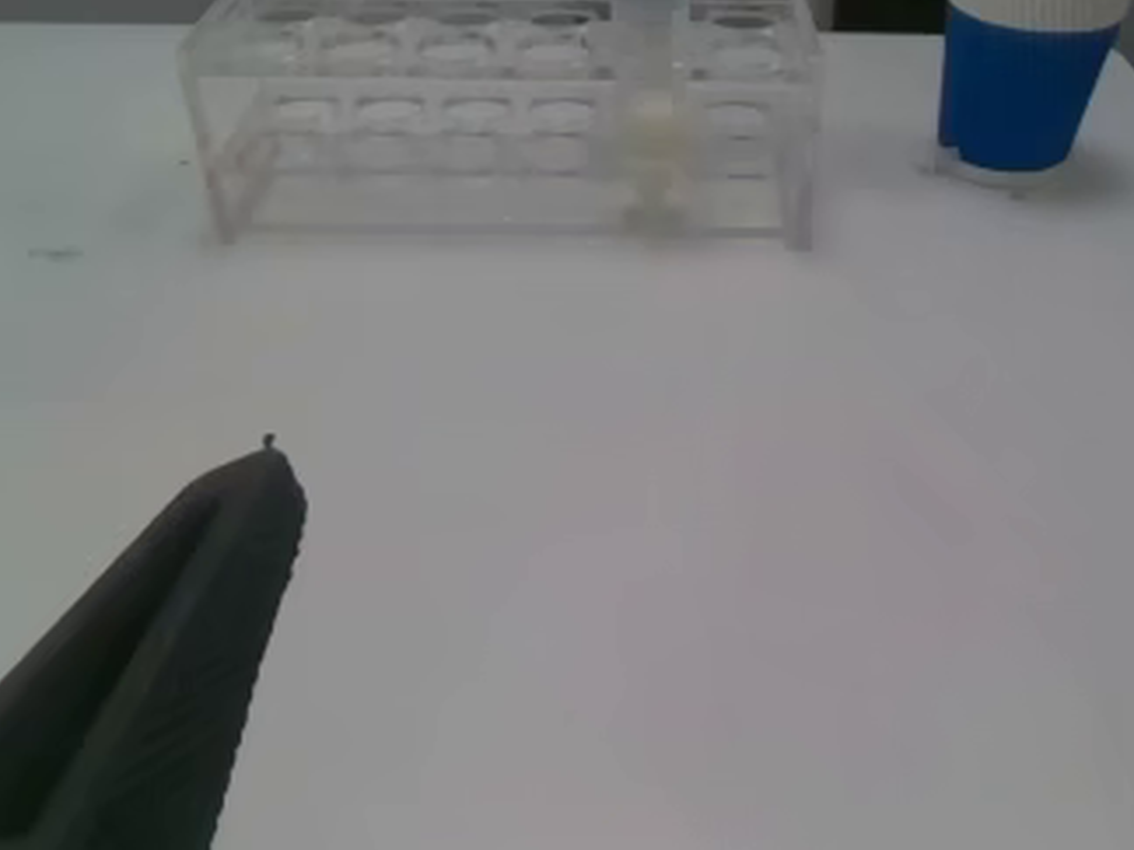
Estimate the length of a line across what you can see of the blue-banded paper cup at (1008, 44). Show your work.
Real size ≈ 6.6 cm
Edges: (949, 21), (1098, 81)
Apparent size = √((1098 - 949)² + (81 - 21)²) = 161 px
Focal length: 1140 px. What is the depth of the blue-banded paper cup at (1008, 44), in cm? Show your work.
Distance = focal length × real size / apparent size = 1140 × 6.6 / 161 = 46.7 cm
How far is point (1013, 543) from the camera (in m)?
0.327
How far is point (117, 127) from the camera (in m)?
0.529
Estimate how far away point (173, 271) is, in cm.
43.7
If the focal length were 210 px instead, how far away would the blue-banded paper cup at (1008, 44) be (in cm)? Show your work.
Distance = focal length × real size / apparent size = 210 × 6.6 / 161 = 8.6 cm
